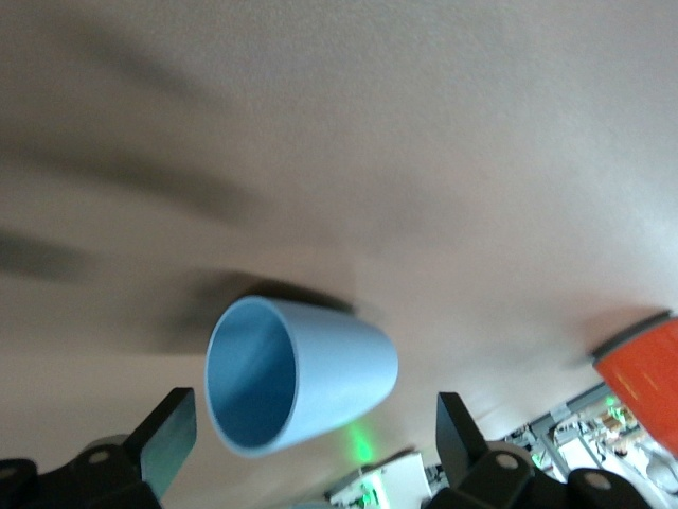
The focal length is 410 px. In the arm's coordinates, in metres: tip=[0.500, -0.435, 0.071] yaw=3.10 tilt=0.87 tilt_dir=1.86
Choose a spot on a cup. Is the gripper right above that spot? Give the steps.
Cup: at (318, 366)
Spot straight below the gripper: (282, 320)
Error right in the picture ~ 0.010 m
Error up in the picture ~ -0.021 m
Picture right, in the arm's axes = (cos(yaw), sin(yaw)) = (cos(3.10), sin(3.10)) = (-0.999, 0.042)
Picture up, in the arm's axes = (-sin(yaw), cos(yaw)) = (-0.042, -0.999)
Move = error right * picture right + error up * picture up = 0.010 * (-0.999, 0.042) + (-0.021) * (-0.042, -0.999) = (-0.009, 0.021) m
Target = tip + move = (0.500, -0.435) + (-0.009, 0.021) = (0.491, -0.414) m
Distance to move = sqrt((-0.009)**2 + 0.021**2) = 0.023 m
Lined up (within 0.02 m)? 0.023 >= 0.02, so no
